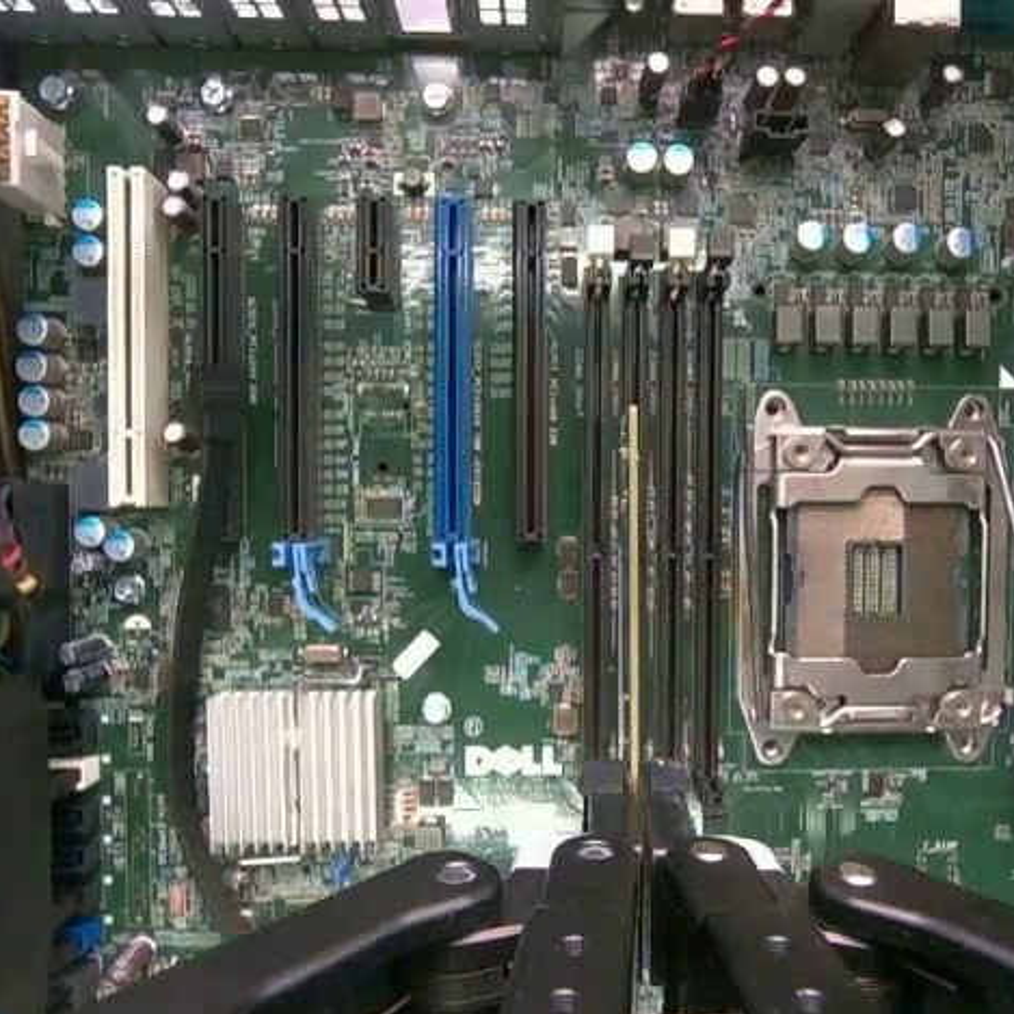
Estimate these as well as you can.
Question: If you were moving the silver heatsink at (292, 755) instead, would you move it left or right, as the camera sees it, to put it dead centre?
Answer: Right.

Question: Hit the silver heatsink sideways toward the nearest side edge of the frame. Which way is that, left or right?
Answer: Left.

